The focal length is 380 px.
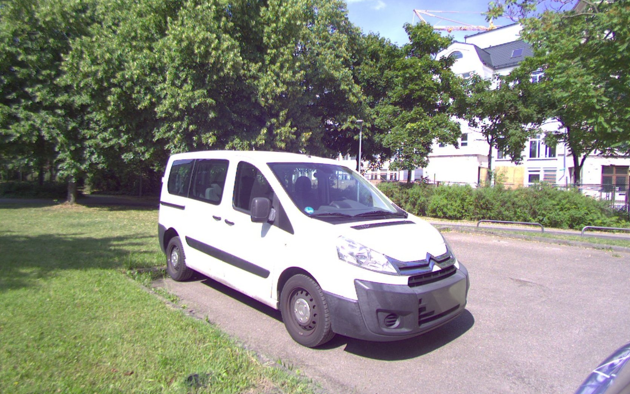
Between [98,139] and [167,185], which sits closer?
[167,185]

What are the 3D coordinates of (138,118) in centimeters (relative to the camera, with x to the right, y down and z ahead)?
(-617, -265, 1284)

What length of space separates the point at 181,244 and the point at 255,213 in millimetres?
2330

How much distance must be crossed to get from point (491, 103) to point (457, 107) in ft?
9.67

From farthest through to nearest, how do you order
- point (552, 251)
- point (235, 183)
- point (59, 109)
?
point (59, 109)
point (552, 251)
point (235, 183)

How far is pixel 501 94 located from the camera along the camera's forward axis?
1662cm

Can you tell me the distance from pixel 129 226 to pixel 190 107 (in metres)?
3.90

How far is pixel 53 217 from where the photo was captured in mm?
12823

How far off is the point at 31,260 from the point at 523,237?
38.9 ft

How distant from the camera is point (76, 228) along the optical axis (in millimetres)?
10147

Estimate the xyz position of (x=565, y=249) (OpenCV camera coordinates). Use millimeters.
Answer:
(6134, 1222, 9469)

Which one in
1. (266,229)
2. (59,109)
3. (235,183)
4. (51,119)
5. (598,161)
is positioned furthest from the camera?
(598,161)

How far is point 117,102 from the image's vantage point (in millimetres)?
12038

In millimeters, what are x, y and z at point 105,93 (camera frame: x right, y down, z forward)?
(-6853, -3267, 11981)

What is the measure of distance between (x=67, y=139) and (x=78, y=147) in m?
0.77

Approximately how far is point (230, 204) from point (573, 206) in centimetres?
1644

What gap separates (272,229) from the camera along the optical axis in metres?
3.88

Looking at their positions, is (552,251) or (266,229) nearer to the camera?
(266,229)

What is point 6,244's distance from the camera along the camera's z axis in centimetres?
635

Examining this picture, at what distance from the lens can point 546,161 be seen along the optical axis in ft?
149

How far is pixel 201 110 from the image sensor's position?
1176cm

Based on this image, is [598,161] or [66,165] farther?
[598,161]

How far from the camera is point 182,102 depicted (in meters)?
11.4
